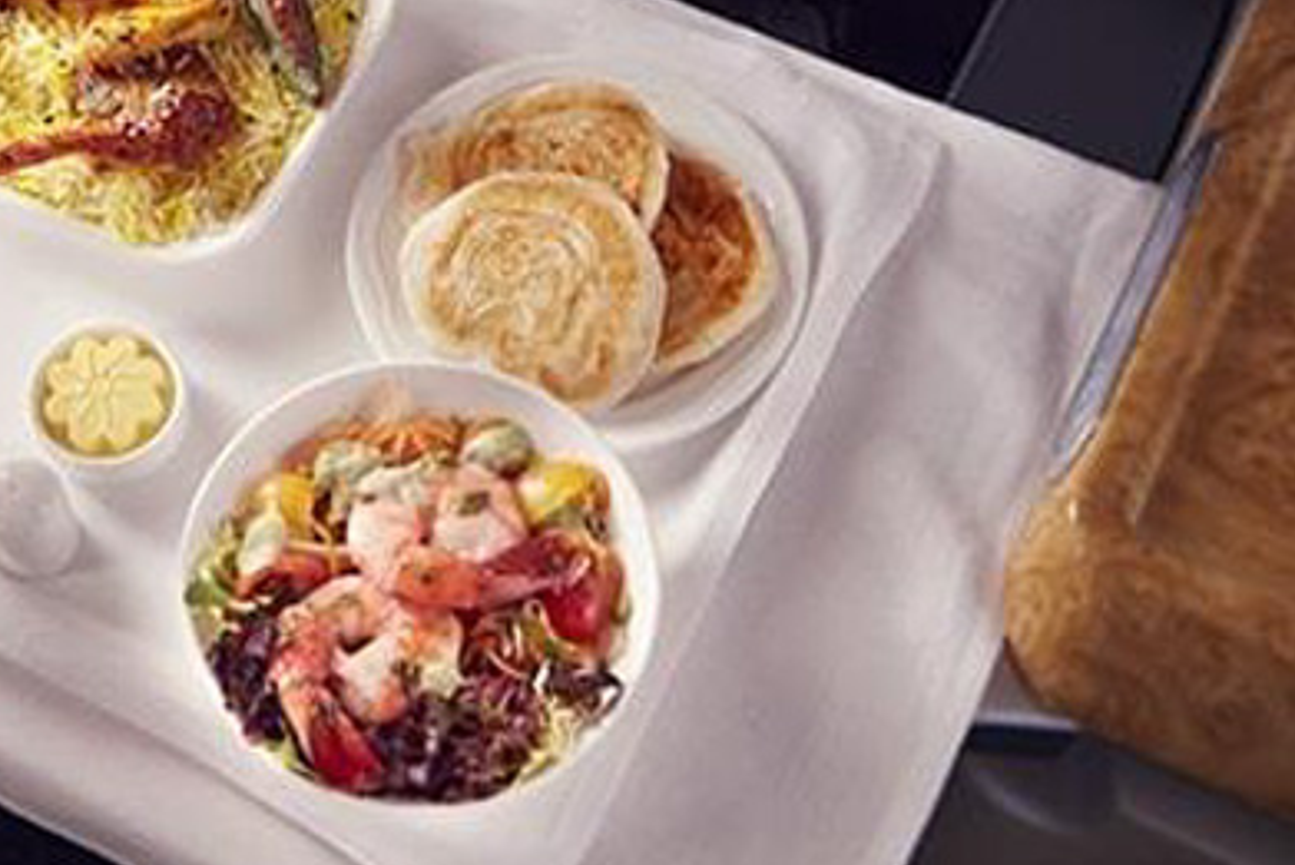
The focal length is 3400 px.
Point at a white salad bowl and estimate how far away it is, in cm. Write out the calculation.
Pixel: (465, 402)
Edge pixels: (233, 439), (657, 575)
Apparent size = sqrt((657 - 233)**2 + (575 - 439)**2) = 445 px
Physical size ~ 13.5 cm
Depth = focal length * physical size / apparent size = 3400 * 13.5 / 445 = 103.1 cm
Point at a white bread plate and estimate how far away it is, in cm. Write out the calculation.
Pixel: (683, 130)
Edge pixels: (362, 177), (806, 293)
Apparent size = sqrt((806 - 362)**2 + (293 - 177)**2) = 459 px
Physical size ~ 14.6 cm
Depth = focal length * physical size / apparent size = 3400 * 14.6 / 459 = 108.1 cm
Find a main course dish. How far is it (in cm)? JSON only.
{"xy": [81, 44], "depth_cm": 112.4}
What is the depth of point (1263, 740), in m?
0.998
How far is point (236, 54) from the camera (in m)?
1.127
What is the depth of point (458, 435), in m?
1.036
